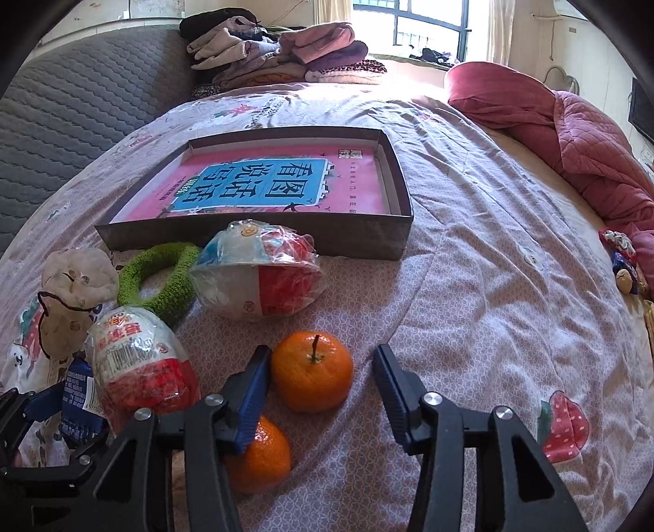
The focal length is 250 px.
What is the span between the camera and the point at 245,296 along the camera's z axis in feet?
0.351

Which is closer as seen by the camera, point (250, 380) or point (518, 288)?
point (250, 380)

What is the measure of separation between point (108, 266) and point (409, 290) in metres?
0.204

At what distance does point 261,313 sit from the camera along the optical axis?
0.115 meters

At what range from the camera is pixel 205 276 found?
0.348 feet

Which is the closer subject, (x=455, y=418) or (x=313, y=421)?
(x=455, y=418)

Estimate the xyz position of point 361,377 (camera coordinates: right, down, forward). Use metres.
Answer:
(0.018, 0.045, 0.118)

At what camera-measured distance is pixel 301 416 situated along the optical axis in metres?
0.107

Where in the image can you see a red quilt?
[572, 135]

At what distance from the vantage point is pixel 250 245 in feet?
0.348

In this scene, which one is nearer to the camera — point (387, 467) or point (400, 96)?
point (387, 467)

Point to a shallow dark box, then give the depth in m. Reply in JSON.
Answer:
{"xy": [393, 246], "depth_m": 0.166}

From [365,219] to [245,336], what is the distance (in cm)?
9.9

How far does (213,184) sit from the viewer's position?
248 millimetres

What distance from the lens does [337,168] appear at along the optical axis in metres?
0.259

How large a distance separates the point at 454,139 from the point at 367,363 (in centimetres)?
45.2

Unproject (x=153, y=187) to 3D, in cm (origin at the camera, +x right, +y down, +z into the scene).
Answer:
(-22.3, -13.0, 25.4)

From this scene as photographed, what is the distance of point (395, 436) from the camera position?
2.94 inches

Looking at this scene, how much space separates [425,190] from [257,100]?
58.4cm
